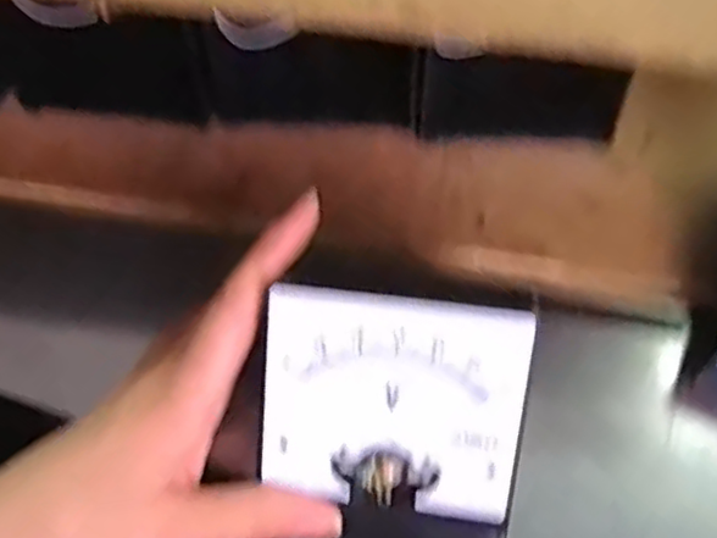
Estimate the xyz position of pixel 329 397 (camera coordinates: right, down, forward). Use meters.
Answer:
(-0.010, 0.046, 0.288)

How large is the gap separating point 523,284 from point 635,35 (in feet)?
0.468

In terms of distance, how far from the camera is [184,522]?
0.284 m

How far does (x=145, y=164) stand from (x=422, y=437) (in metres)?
0.211

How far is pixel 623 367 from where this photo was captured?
361mm

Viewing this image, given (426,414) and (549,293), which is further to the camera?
(549,293)

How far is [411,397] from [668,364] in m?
0.142

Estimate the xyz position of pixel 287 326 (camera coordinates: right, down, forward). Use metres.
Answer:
(-0.024, 0.020, 0.279)

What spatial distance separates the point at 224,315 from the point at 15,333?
28.8 centimetres

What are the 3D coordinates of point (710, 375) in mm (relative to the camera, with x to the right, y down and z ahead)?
(158, 48, 354)

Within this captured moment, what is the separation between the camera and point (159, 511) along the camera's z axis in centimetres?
28.1

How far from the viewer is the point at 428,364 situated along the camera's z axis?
27.9 centimetres

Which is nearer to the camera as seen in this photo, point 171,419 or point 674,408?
point 171,419

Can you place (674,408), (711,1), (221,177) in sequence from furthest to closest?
(221,177), (674,408), (711,1)

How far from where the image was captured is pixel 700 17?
259 millimetres

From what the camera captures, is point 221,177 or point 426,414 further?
point 221,177

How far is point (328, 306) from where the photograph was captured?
0.277m

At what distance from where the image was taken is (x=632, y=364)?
361mm

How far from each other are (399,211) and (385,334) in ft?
0.403

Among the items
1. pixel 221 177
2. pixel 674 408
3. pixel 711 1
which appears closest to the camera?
pixel 711 1

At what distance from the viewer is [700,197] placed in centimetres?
39.4

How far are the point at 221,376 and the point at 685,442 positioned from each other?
7.99 inches

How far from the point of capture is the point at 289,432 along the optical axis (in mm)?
294
